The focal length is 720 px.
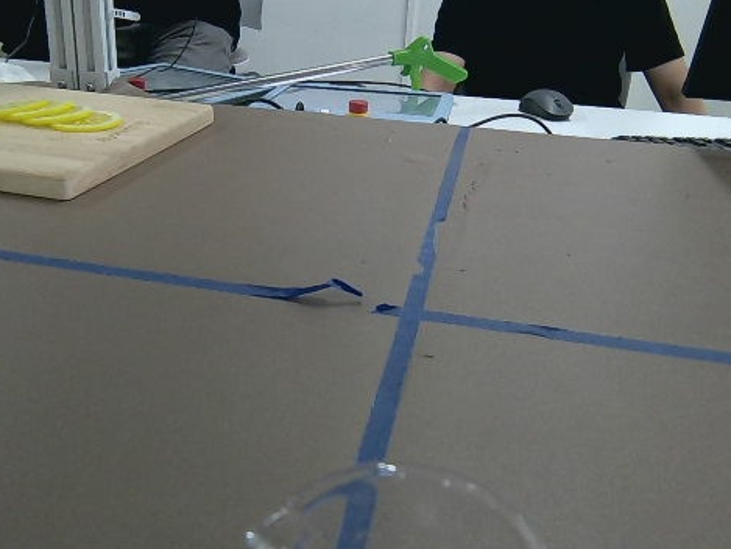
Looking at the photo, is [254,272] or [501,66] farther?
[501,66]

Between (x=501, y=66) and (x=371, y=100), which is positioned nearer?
(x=371, y=100)

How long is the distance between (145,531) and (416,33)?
2.480 metres

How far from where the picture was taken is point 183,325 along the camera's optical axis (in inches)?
13.05

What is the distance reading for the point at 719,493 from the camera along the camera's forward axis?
0.253 m

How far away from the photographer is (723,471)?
26.3cm

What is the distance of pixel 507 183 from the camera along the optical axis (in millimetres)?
555

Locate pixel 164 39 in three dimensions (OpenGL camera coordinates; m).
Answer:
(-0.452, 0.528, -1.581)

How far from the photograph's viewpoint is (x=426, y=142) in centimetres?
64.7

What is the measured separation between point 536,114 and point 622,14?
489 millimetres

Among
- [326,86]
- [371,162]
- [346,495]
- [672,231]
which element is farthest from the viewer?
[326,86]

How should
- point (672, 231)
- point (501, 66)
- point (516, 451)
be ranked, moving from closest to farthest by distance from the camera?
point (516, 451)
point (672, 231)
point (501, 66)

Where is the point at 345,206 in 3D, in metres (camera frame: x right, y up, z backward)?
(-0.014, 0.046, -0.488)

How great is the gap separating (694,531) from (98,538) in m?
0.184

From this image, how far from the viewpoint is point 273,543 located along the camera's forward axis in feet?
0.713

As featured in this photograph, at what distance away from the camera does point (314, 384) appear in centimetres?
29.6

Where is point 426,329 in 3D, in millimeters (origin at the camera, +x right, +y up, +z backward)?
(28, -26, -342)

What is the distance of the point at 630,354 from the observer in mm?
333

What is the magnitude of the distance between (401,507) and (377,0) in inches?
97.36

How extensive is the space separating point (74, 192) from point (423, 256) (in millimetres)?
234

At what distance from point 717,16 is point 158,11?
4.197 feet

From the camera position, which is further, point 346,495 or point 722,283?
point 722,283

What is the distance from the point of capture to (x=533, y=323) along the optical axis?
1.158 ft
